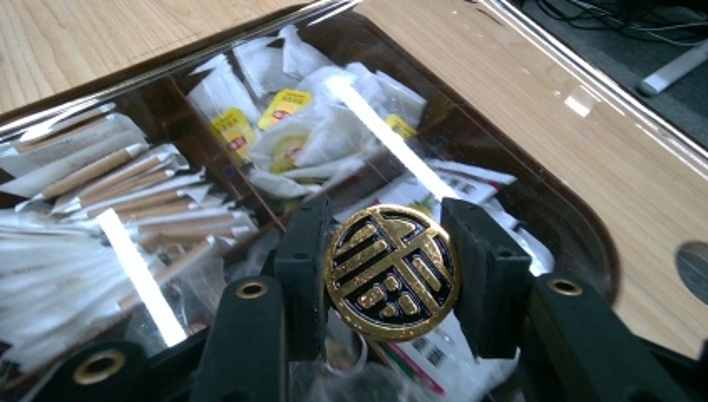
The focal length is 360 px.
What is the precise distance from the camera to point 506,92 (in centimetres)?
31.1

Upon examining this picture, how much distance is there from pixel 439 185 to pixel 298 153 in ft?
0.27

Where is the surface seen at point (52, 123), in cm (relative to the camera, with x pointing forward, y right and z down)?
(19.3, -16.2, -4.2)

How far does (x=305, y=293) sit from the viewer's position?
0.07 m

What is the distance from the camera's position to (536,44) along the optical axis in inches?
14.03

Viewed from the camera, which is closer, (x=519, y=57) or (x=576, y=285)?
(x=576, y=285)

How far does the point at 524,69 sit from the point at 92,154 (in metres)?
0.34

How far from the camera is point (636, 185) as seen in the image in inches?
10.74

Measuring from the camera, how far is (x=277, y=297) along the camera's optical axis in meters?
0.07

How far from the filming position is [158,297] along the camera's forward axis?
0.15 metres

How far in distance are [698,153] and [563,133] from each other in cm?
11.4

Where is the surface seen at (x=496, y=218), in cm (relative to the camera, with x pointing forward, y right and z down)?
(20.1, 7.9, 1.0)

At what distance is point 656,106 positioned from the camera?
1.25 meters

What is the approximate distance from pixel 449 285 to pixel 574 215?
0.14 metres

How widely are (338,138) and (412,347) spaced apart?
0.394 ft

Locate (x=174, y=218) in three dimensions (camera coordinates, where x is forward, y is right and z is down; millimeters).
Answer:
(174, -86, 8)

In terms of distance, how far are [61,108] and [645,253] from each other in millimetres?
369

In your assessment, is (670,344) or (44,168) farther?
(670,344)

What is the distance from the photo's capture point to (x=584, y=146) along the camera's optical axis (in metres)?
0.29

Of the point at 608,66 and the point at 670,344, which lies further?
the point at 608,66

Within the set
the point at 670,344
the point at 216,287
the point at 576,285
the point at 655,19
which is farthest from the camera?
the point at 655,19

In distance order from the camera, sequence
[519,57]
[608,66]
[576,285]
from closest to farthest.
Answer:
[576,285] → [519,57] → [608,66]

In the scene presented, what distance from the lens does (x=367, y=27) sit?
0.786 ft
